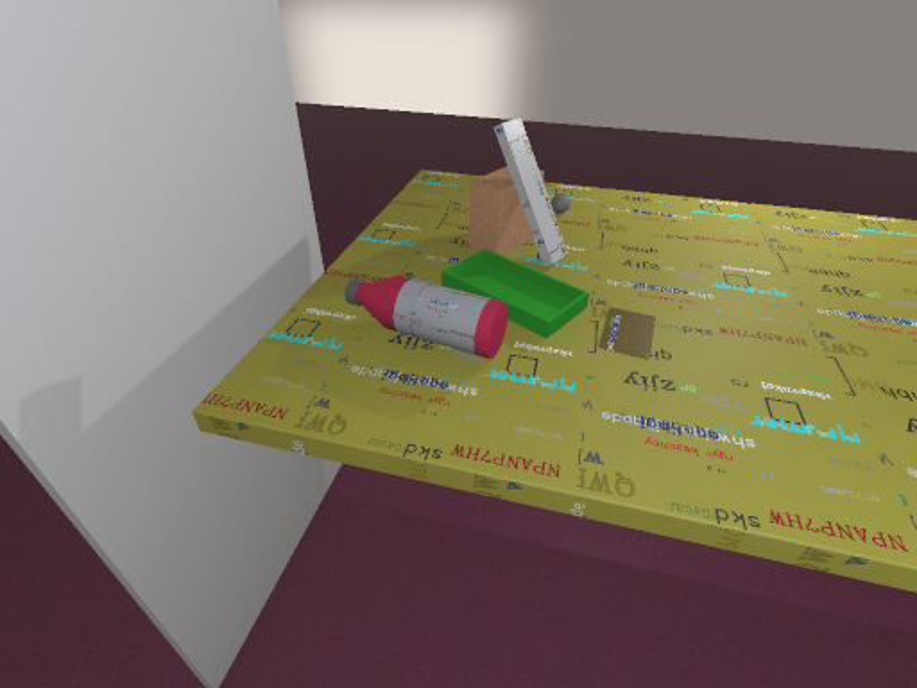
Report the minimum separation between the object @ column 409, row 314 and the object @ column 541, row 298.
3.1 centimeters

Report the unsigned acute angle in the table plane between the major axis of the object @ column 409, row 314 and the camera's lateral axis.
25°

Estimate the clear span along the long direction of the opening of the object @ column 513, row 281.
15.3 centimeters

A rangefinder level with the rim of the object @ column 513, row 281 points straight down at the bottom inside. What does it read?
1.8 centimeters

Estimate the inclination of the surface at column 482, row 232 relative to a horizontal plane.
90°

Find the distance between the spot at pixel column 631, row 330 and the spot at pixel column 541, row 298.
11.2 centimeters

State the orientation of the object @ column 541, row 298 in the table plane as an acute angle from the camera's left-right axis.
42°

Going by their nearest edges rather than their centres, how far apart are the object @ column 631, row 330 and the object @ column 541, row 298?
2.6 centimeters

